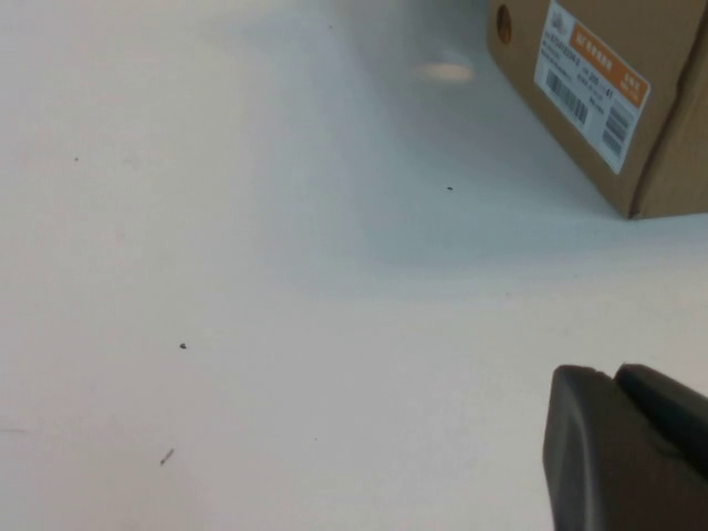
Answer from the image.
(1) Can you see whether the white label near (593, 83) or pixel (106, 84) is farther from the camera?
Solution: pixel (106, 84)
(2) What depth would a depth sensor at the camera report for pixel (624, 259)?
Solution: around 0.322 meters
(3) Camera-to-pixel (696, 198) range?
Solution: around 0.339 meters
(4) Say how much deeper pixel (172, 293) sits than pixel (679, 444).
Solution: around 0.210 meters
(5) What is the depth value of pixel (256, 467)?
Solution: around 0.234 meters
